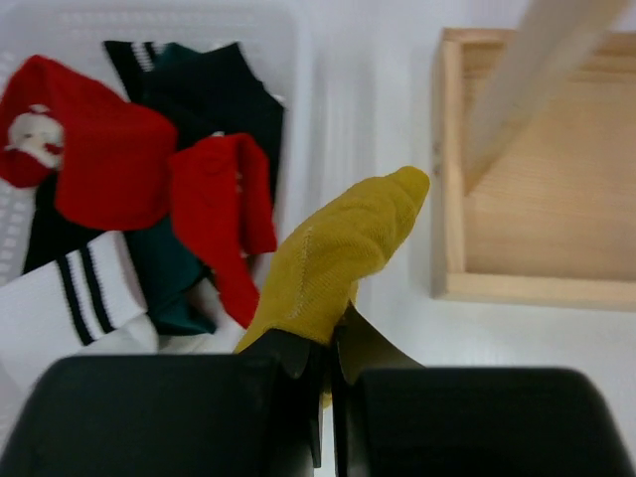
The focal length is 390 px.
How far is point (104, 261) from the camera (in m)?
0.28
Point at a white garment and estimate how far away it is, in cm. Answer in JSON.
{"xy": [43, 332], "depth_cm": 27.3}
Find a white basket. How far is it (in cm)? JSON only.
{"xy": [67, 30], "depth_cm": 32.4}
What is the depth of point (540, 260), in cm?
33.2
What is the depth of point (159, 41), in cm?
32.8
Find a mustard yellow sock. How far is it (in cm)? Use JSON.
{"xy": [350, 238], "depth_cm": 10.1}
